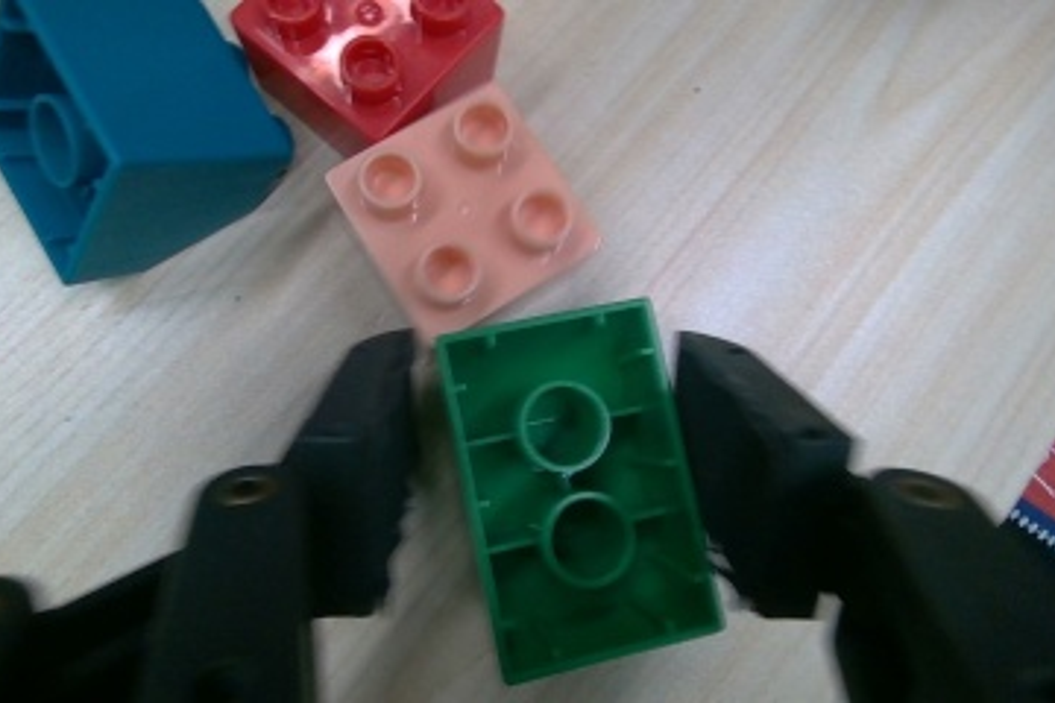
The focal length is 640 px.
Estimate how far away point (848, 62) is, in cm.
12.9
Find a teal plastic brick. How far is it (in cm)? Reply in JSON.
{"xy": [118, 139], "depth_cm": 8.2}
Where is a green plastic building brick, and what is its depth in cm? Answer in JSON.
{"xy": [572, 540], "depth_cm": 9.3}
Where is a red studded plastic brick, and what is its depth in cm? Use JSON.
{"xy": [373, 57], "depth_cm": 9.9}
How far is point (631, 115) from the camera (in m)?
0.123
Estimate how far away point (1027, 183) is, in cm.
12.8
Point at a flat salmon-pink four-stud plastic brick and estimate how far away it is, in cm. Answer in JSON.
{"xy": [464, 218], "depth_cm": 9.7}
